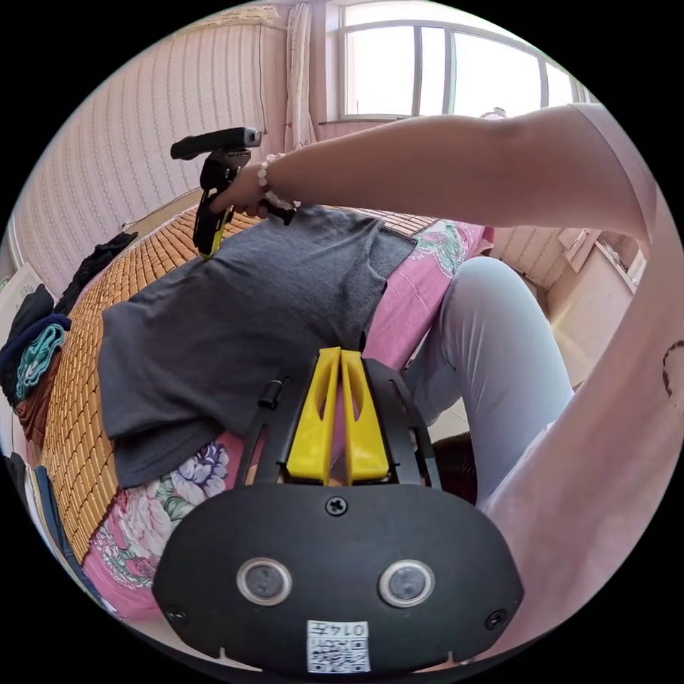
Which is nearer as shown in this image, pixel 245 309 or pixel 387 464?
pixel 387 464

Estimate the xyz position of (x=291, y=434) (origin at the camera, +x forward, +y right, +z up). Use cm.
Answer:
(6.9, -2.0, -3.3)

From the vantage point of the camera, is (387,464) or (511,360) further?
(511,360)

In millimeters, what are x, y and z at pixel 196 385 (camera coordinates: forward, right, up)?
(146, -131, -33)

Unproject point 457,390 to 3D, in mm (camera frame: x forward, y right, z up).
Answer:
(381, 237, -89)

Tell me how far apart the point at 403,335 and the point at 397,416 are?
16.0 cm

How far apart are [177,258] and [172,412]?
35.8cm

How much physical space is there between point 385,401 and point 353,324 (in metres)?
0.11

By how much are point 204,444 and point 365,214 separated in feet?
1.47

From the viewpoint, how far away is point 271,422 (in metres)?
0.07

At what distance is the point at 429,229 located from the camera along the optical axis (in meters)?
0.34

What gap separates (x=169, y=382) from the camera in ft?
0.47

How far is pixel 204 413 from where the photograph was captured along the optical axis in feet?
0.44

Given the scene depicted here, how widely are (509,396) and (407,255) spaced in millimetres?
239

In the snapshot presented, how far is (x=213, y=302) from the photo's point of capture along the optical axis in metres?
0.20

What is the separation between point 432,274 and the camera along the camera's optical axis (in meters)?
0.27

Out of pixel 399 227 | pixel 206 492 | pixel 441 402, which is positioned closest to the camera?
pixel 206 492

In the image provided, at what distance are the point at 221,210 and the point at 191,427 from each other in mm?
238

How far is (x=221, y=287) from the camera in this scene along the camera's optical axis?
0.716 ft

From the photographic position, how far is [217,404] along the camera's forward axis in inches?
5.44

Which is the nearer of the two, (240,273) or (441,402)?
(240,273)

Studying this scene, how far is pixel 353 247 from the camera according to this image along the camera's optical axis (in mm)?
257

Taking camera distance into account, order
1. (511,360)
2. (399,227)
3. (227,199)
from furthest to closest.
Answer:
(399,227) > (511,360) > (227,199)
